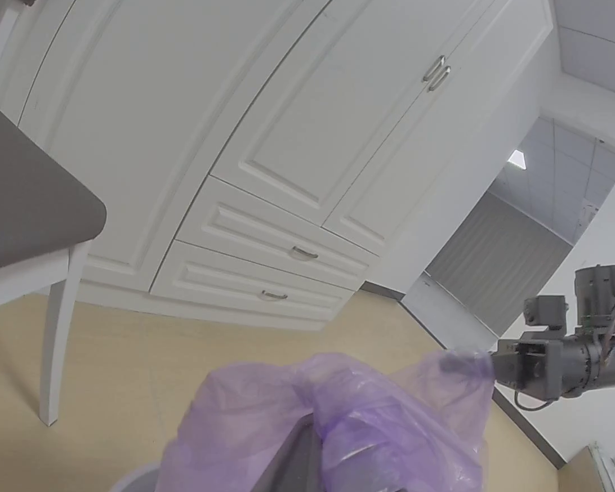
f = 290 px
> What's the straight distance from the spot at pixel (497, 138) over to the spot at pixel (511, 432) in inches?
91.8 in
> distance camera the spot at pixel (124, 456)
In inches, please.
16.0 in
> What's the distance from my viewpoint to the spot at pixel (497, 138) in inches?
83.1 in
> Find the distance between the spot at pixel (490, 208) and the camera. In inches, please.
203.0 in
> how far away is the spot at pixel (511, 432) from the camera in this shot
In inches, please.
59.5 in
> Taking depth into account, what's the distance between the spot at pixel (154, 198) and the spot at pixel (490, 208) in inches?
239.4 in
